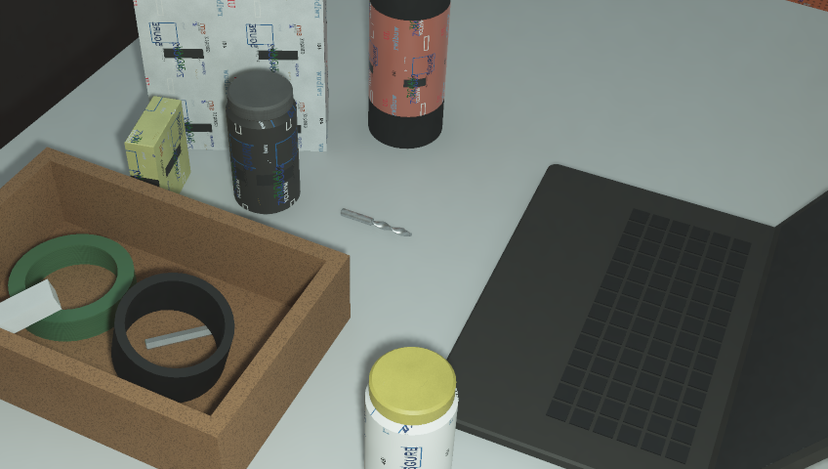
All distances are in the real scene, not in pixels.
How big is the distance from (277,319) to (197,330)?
6.8 cm

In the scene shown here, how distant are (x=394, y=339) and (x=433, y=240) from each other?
12.5 cm

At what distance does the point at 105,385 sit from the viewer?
0.81m

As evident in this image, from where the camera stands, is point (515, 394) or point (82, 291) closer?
point (515, 394)

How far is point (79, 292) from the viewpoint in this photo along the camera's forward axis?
973mm

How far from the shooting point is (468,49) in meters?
1.26

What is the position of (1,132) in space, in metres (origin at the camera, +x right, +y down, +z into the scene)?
(-0.579, -0.143, 1.592)

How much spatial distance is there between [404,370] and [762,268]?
409 millimetres

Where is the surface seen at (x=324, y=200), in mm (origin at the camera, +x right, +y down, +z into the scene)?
(-85, -32, 1073)

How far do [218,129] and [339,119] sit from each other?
5.11 inches

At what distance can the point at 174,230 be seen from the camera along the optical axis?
0.97 metres

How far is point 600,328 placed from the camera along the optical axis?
951 mm

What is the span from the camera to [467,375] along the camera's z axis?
0.91 metres

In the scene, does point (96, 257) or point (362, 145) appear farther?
point (362, 145)

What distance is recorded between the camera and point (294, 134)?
100.9cm

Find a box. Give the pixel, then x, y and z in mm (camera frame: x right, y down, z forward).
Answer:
(159,146), at (-224, -78, 999)

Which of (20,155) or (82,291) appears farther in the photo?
(20,155)

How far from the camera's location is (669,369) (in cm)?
92.1
